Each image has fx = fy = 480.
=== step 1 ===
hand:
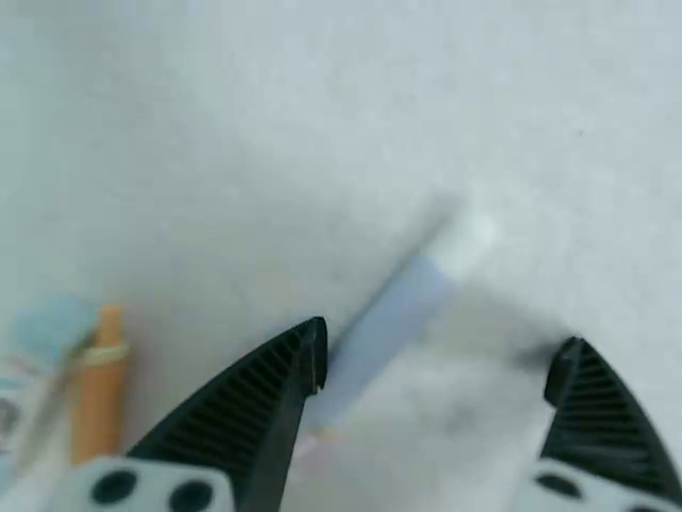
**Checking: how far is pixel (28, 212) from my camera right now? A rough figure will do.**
14 centimetres

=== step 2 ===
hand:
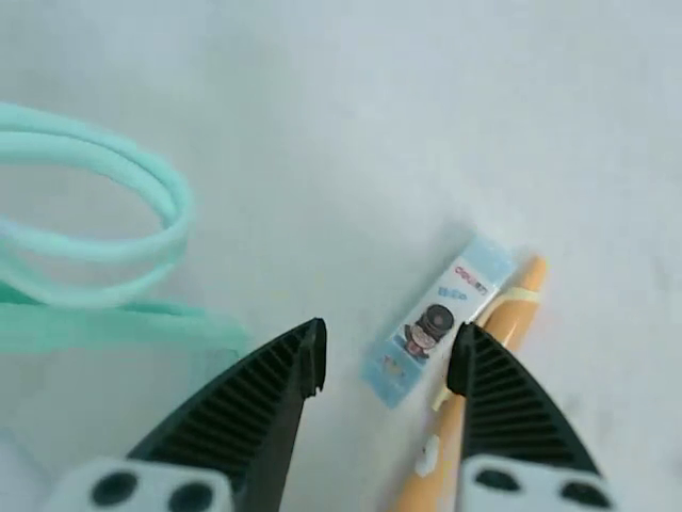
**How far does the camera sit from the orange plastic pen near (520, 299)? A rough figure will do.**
17 centimetres

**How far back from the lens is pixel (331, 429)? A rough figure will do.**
19 centimetres

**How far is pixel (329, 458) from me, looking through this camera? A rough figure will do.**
19 centimetres

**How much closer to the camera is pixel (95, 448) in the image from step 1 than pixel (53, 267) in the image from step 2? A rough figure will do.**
7 centimetres

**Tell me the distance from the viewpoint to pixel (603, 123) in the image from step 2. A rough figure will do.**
16 centimetres

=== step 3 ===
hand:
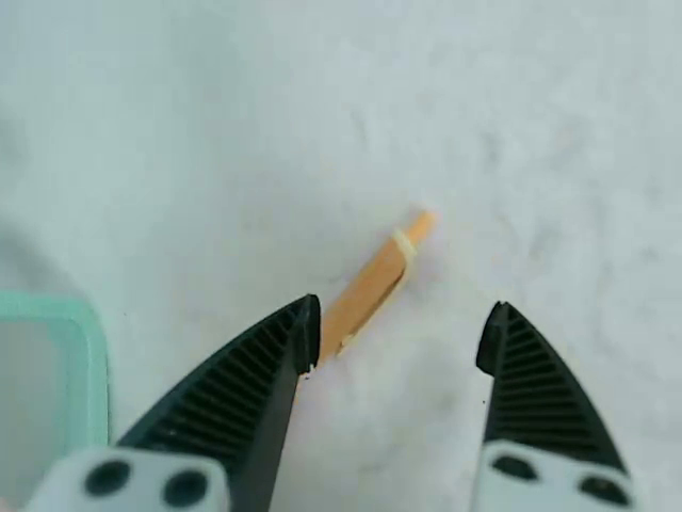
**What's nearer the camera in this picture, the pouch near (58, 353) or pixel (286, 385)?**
pixel (286, 385)

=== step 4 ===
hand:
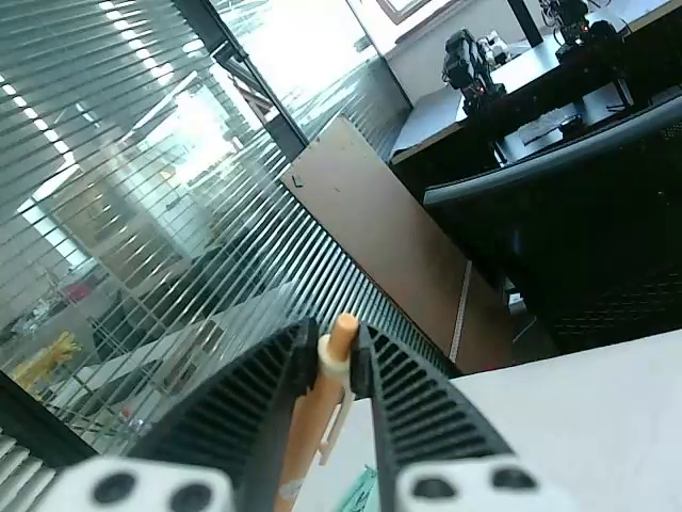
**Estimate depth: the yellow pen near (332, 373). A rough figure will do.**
13 centimetres

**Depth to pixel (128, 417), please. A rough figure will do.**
80 centimetres

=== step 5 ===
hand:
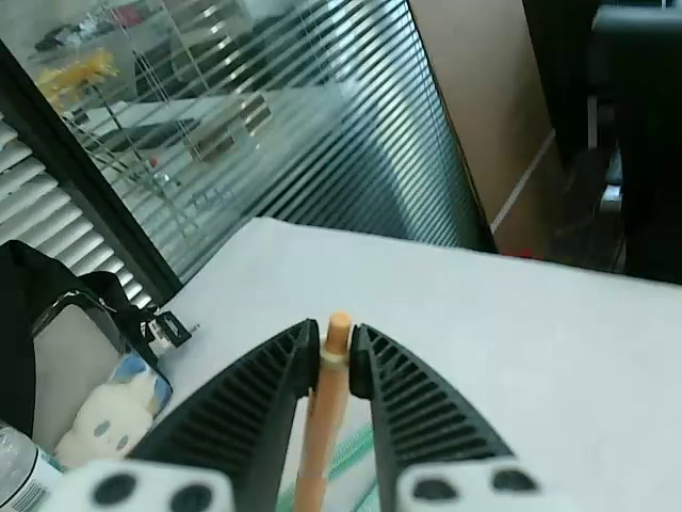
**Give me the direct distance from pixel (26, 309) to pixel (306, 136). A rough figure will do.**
60 centimetres

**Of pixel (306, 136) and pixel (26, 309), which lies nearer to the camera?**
pixel (26, 309)

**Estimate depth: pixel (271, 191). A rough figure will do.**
86 centimetres

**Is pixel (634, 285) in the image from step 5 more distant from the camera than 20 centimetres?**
yep

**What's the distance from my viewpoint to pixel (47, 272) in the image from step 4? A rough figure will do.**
79 centimetres

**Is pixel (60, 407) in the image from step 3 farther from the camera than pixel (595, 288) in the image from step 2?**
yep

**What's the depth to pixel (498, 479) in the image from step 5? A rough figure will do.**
8 centimetres

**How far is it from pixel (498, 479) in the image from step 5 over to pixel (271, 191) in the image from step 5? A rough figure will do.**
82 centimetres

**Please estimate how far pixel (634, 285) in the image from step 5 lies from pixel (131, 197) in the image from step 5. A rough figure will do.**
63 centimetres

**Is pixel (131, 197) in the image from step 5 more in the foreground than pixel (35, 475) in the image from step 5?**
nope

